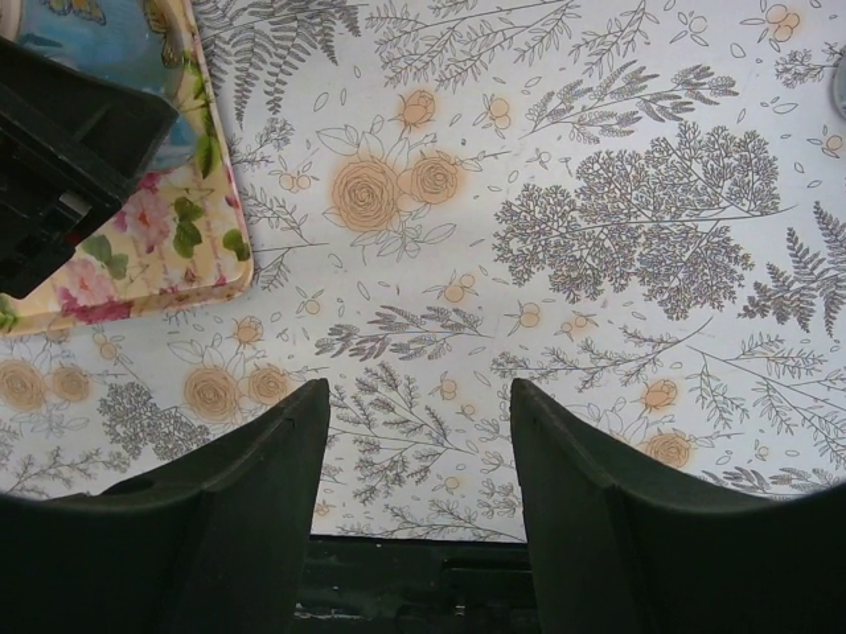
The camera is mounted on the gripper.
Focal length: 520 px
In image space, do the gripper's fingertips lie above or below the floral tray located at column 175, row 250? below
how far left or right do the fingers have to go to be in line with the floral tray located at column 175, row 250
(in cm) left: 15 cm
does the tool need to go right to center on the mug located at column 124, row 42 no
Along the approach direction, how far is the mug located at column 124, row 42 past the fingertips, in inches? 7 in
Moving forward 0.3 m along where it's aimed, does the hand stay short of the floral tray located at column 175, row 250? no
